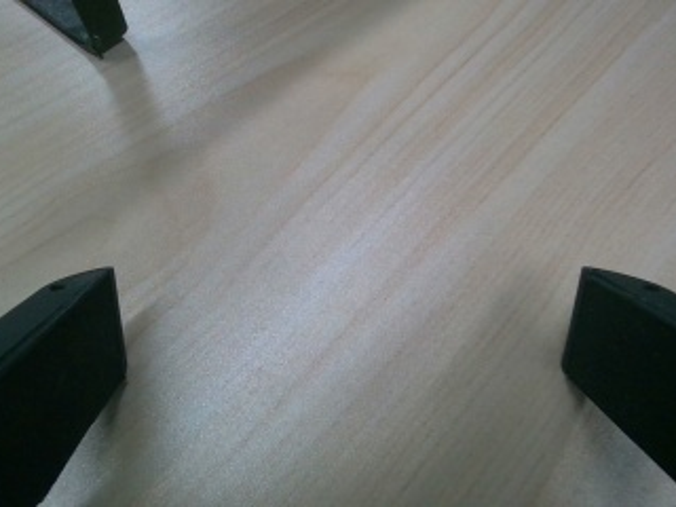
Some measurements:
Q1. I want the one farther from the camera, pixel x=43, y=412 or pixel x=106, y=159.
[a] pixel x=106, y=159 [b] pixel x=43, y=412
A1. a

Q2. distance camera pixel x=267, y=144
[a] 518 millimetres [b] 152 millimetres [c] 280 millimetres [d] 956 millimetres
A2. b

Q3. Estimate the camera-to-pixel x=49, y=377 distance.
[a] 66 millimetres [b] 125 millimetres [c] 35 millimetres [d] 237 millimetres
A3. a

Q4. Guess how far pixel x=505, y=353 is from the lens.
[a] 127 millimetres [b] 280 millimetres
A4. a

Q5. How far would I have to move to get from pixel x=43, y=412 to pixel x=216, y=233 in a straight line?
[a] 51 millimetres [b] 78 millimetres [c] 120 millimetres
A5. b

